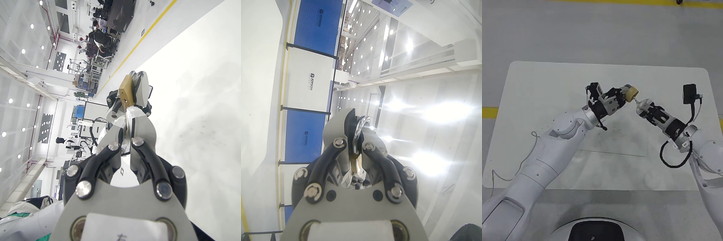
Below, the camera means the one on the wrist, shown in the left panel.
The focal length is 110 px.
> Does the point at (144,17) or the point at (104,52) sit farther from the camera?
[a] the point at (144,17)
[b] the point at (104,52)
[b]
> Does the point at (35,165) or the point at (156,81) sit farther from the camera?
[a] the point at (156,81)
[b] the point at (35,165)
[b]
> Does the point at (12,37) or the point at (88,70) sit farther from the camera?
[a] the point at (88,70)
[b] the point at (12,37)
[a]
